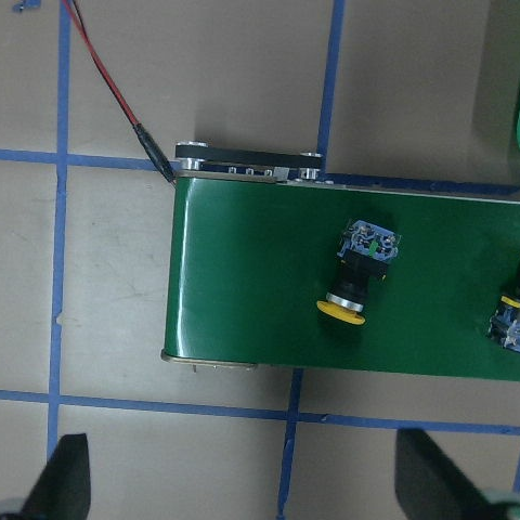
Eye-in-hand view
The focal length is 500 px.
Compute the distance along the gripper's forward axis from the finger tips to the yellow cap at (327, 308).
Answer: That'd be 23.6 cm.
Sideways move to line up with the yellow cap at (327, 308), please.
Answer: 8.7 cm to the right, more or less.
